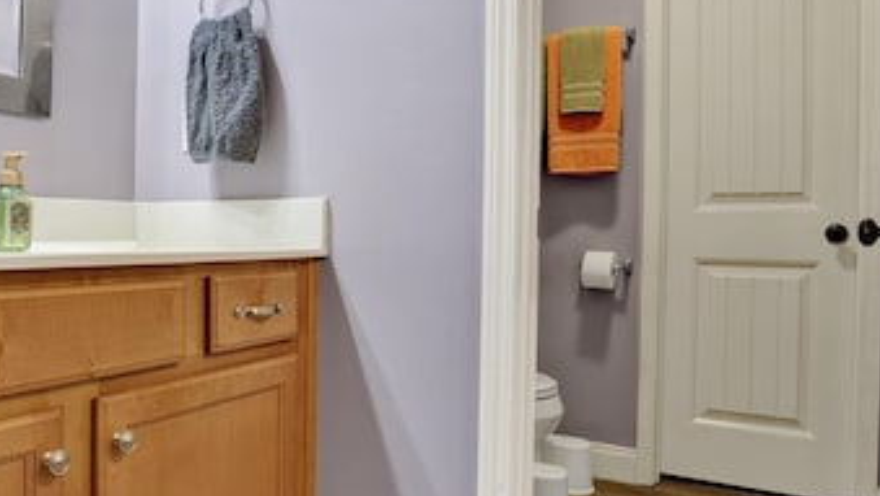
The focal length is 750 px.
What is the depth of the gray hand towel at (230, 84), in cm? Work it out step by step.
Edge pixels: (238, 8), (238, 162)
Actual size ≈ 32.0 cm
Size in the image = 162 − 8 = 154 px
Distance from the camera = focal length × actual size ÷ size in the image = 750 × 32.0 ÷ 154 = 155.8 cm
